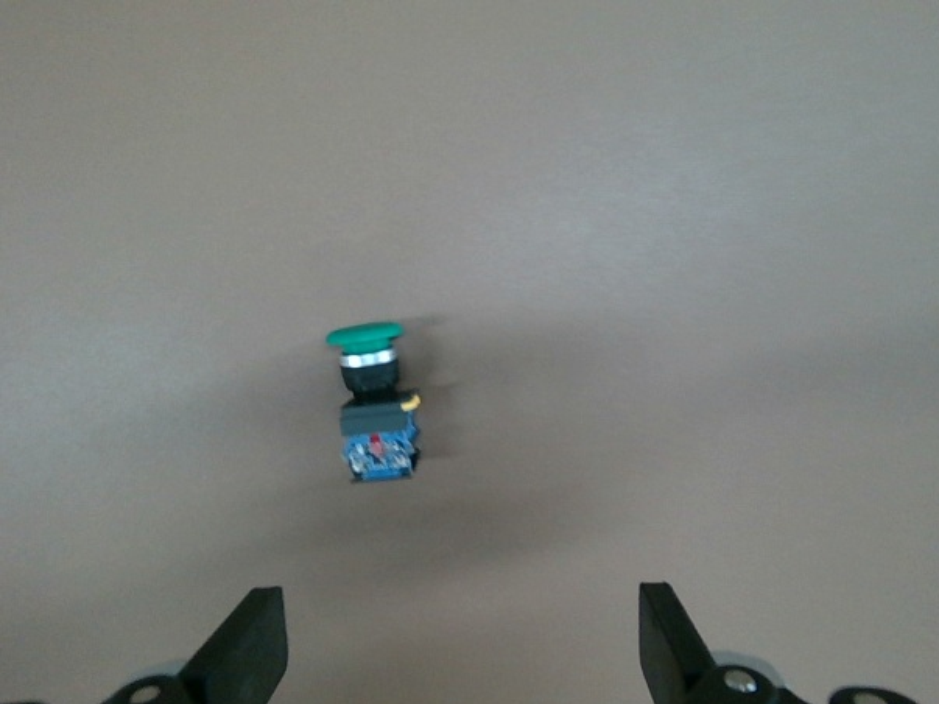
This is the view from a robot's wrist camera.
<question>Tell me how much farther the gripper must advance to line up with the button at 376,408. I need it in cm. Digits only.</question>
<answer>15.4</answer>
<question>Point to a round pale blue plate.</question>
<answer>no round pale blue plate visible</answer>
